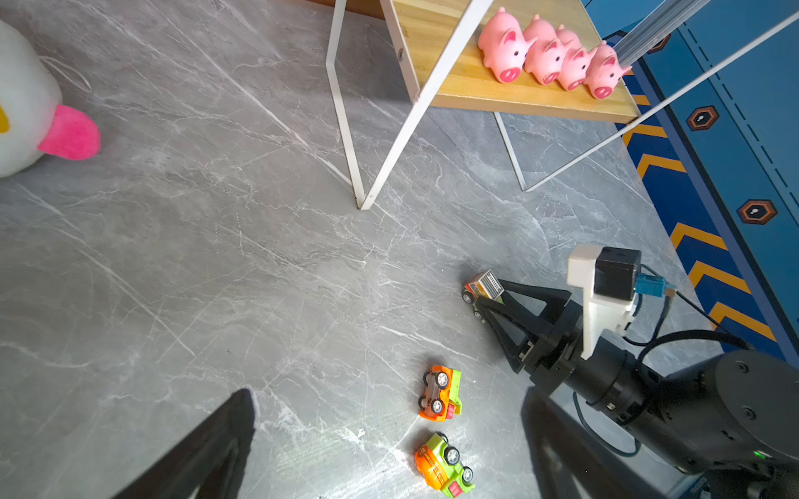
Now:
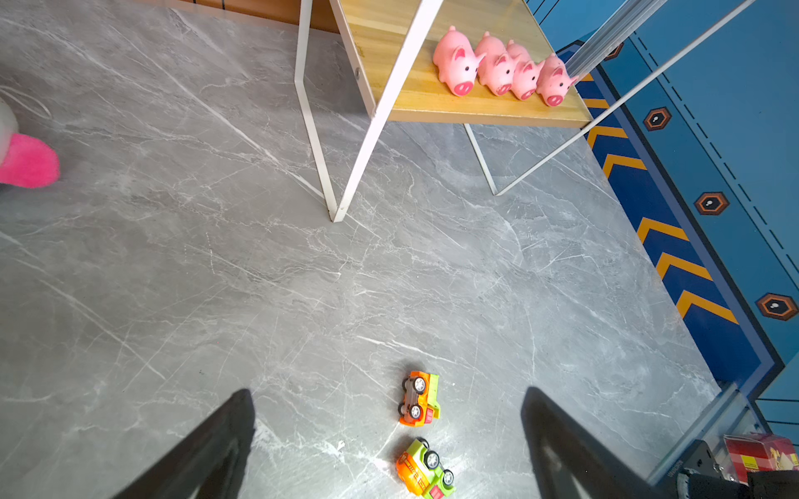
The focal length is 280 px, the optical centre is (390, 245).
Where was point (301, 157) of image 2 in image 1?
[330, 142]
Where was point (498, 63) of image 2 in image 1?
[548, 49]
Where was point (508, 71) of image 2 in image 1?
[558, 58]
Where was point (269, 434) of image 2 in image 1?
[292, 417]
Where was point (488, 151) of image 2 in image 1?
[518, 145]
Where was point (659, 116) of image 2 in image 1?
[705, 115]
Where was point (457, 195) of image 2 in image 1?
[485, 189]
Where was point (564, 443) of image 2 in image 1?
on the gripper
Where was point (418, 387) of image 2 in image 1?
[441, 382]
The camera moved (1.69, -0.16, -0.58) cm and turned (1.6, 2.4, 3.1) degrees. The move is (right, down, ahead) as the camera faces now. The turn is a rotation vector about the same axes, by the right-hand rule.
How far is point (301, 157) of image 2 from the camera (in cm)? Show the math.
Match in image 1: (330, 142)
Lens distortion: small
With the camera's turn undone = (330, 142) rotated by (-1.6, -2.4, -3.1) degrees = (313, 153)
Disparity in x = 313 - 301 = 12 px
Pixels from centre = 313 - 390 = -77 px
Depth = (focal length * move right - pixels from centre * move ahead) / disparity = (280 * 1.69 - (-77) * (-0.58)) / 12 = (473.2 - 44.66) / 12 = 428.54 / 12 = 35.7 cm
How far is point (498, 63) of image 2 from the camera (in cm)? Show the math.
Match in image 1: (548, 49)
Lens distortion: small, but non-square pixels can throw off triangulation
Estimated depth ~ 24.2 cm
